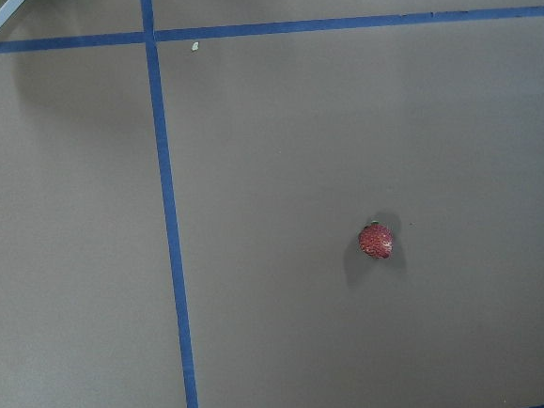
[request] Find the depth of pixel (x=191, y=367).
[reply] ~40.0 cm
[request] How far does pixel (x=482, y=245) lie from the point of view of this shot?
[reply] ~42.3 cm
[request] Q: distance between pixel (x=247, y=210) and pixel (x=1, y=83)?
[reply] ~23.8 cm
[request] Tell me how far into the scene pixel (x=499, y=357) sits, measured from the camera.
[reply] ~42.8 cm
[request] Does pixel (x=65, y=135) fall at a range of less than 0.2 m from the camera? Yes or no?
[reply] no
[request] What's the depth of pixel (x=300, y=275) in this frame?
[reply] ~40.7 cm
